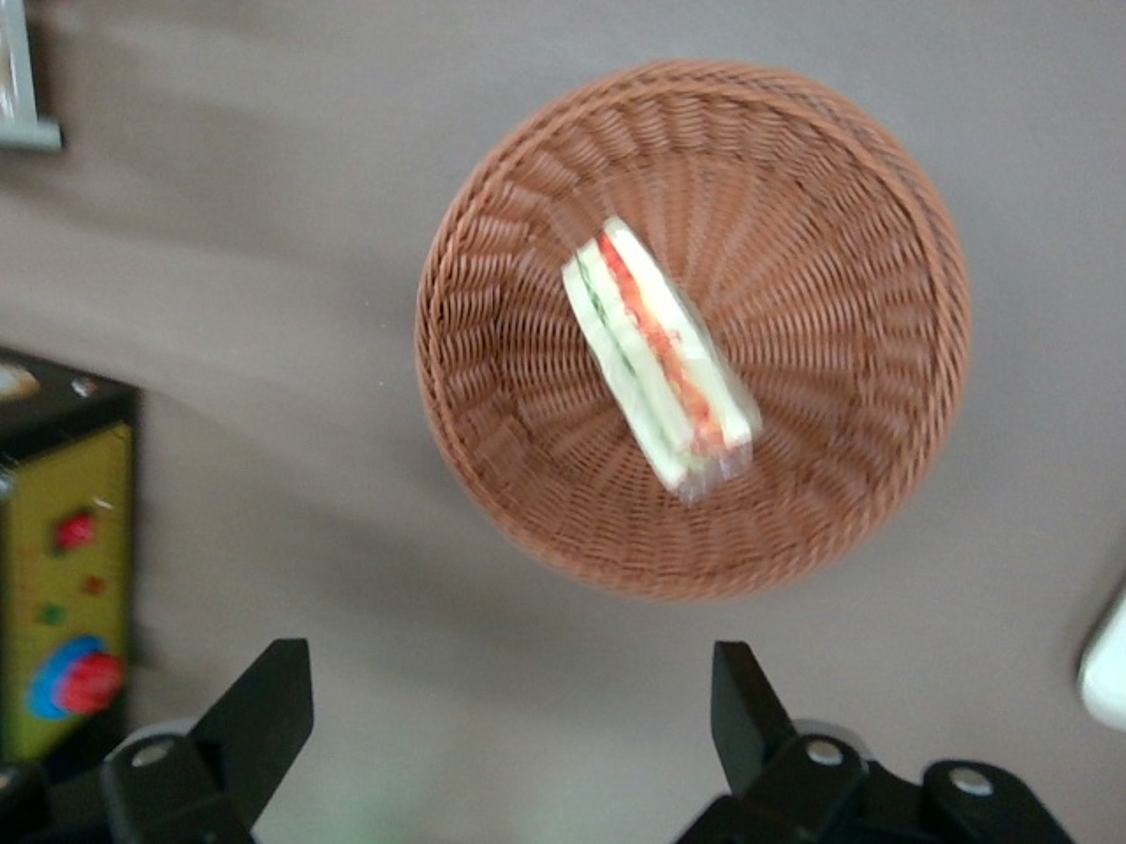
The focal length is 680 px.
Distance from the basket at (845, 266) to the sandwich at (660, 359) (cm)? Number only.
13.7

With the gripper opened to 61cm, will the basket fit between the fingers? Answer yes or no.
yes

Say which is nearer to the lens: the sandwich or the basket.
sandwich

